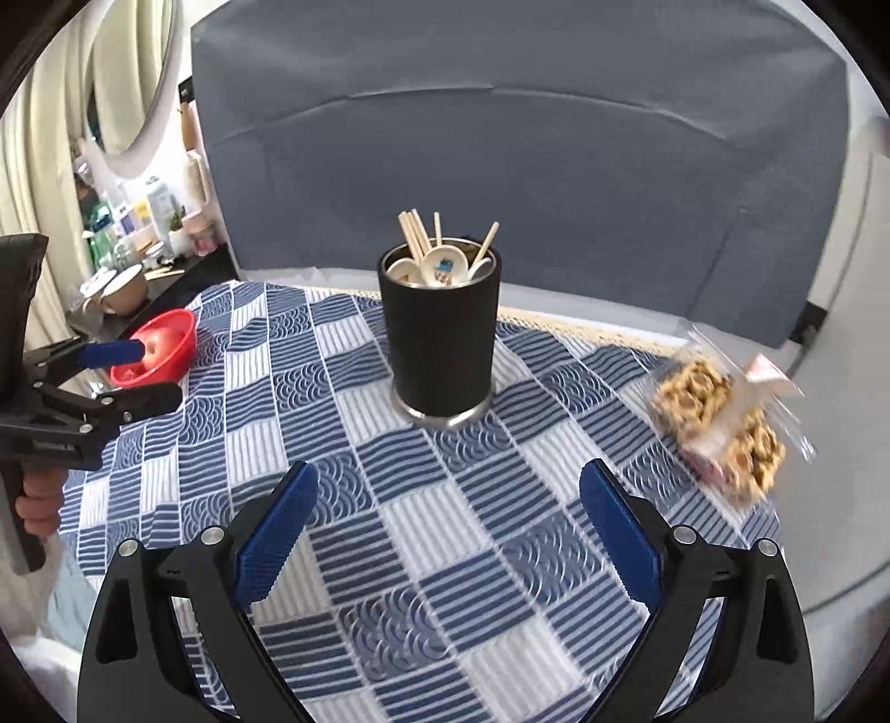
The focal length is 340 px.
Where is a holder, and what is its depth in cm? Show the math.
Location: (440, 345)
Edges: (387, 334), (494, 340)
Apparent size = √((494 - 387)² + (340 - 334)²) = 107 px
True size ≈ 9.7 cm
Distance from the camera = focal length · true size / apparent size = 340 · 9.7 / 107 = 30.8 cm
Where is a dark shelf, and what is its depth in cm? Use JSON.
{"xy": [206, 268], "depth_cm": 59.4}
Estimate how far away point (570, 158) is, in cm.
36.9
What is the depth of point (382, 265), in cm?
28.1
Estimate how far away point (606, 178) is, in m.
0.371
